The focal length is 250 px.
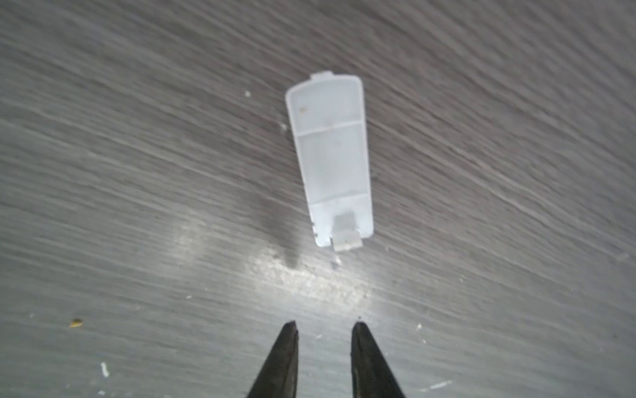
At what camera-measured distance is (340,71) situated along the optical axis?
8.2 centimetres

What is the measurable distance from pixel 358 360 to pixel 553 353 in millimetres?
167

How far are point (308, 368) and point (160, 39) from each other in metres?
0.154

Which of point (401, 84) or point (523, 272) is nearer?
point (401, 84)

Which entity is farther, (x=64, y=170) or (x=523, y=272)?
(x=523, y=272)

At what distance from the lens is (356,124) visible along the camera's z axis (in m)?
0.087

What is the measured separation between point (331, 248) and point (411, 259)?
3.9 cm

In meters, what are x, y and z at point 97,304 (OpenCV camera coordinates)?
(-0.095, 0.043, 0.109)

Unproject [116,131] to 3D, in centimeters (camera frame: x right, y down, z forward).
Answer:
(-6.7, -2.1, 8.3)

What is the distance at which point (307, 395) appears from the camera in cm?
14.9

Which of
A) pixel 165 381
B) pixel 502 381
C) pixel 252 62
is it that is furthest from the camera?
pixel 502 381

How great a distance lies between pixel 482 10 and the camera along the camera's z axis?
0.258 feet

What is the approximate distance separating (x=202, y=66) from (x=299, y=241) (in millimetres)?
69

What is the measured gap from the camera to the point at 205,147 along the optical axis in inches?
3.44

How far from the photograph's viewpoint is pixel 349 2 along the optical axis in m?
0.075

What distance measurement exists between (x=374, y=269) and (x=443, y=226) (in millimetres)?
36

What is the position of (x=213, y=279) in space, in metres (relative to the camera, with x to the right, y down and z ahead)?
(-0.046, 0.033, 0.110)

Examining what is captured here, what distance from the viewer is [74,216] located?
93 mm

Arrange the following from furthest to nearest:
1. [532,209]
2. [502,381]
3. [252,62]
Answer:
1. [502,381]
2. [532,209]
3. [252,62]

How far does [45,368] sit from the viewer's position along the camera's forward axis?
0.120 m

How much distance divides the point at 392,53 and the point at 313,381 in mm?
160

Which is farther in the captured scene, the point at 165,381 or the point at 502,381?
the point at 502,381

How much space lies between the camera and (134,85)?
3.08 inches
